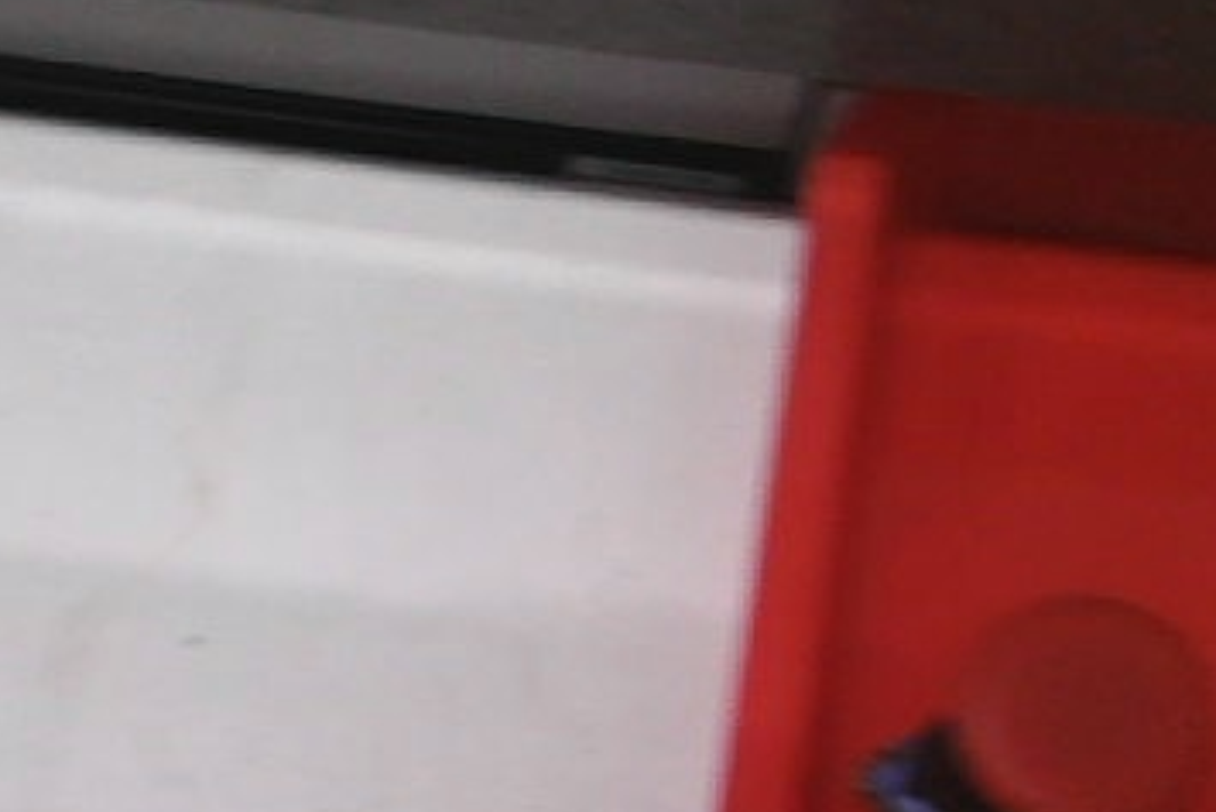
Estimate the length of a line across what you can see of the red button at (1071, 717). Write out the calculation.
Actual size ≈ 3.7 cm
Edge pixels: (957, 717), (1210, 717)
Apparent size = 1210 − 957 = 253 px
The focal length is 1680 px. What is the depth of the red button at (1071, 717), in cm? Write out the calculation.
Depth = focal length × actual size / apparent size = 1680 × 3.7 / 253 = 24.6 cm
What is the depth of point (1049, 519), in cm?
34.7
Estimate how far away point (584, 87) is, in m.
0.36
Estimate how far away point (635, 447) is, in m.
0.36
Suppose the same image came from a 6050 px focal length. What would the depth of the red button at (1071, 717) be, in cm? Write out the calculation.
Depth = focal length × actual size / apparent size = 6050 × 3.7 / 253 = 88.5 cm
